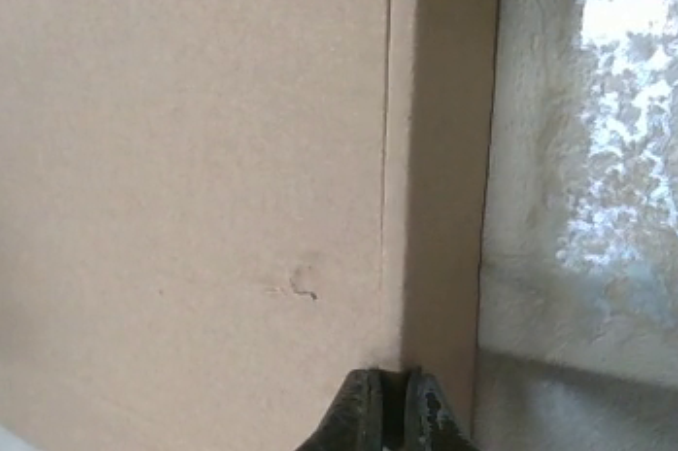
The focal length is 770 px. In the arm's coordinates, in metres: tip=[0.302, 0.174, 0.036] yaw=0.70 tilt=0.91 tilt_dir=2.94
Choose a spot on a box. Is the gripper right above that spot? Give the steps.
Box: at (197, 65)
Spot straight below the gripper: (463, 360)
Gap right in the picture ≈ -0.044 m
Gap up in the picture ≈ 0.062 m
Picture right, in the arm's axes = (cos(yaw), sin(yaw)) = (cos(0.70), sin(0.70)) = (0.765, 0.644)
Picture up, in the arm's axes = (-sin(yaw), cos(yaw)) = (-0.644, 0.765)
Move = gap right × picture right + gap up × picture up = -0.044 × (0.765, 0.644) + 0.062 × (-0.644, 0.765) = (-0.074, 0.019) m
Goal = tip + move = (0.302, 0.174) + (-0.074, 0.019) = (0.228, 0.193) m
Length of the move = √((-0.074)² + 0.019²) = 0.076 m
Lined up (within 0.02 m)? 0.076 ≥ 0.02, so no
